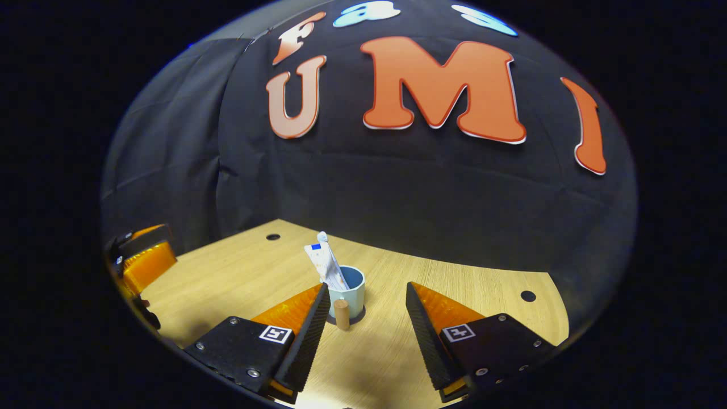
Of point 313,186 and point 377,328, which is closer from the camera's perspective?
point 377,328

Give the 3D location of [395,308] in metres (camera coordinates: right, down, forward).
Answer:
(0.070, 0.257, 0.357)

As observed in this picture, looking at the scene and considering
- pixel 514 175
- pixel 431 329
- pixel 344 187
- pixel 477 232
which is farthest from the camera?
pixel 344 187

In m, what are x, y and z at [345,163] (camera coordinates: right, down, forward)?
(-0.050, -0.135, 0.456)

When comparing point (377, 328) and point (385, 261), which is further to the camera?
point (385, 261)

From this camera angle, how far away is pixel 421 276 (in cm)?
45.0

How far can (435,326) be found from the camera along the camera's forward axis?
7.3 cm

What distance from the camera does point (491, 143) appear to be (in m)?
0.271

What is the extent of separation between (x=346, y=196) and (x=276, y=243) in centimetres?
33.0

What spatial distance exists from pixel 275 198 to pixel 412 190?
523mm

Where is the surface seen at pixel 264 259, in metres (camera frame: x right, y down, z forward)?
(-0.325, 0.186, 0.512)

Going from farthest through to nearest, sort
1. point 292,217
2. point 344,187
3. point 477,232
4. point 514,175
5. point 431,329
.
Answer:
point 292,217 → point 344,187 → point 477,232 → point 514,175 → point 431,329

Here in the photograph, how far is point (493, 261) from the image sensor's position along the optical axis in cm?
38.2

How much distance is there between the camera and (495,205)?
323 mm

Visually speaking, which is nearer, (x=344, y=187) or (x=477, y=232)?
(x=477, y=232)

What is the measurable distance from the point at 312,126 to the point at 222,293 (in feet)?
1.984

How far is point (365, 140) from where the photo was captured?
1.304ft

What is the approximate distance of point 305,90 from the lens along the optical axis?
38.6 cm

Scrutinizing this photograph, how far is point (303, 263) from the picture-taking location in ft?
1.683

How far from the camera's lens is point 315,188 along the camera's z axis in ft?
1.804

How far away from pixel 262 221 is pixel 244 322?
717mm

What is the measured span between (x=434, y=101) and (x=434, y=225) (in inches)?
12.70

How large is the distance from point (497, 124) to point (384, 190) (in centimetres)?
31.8
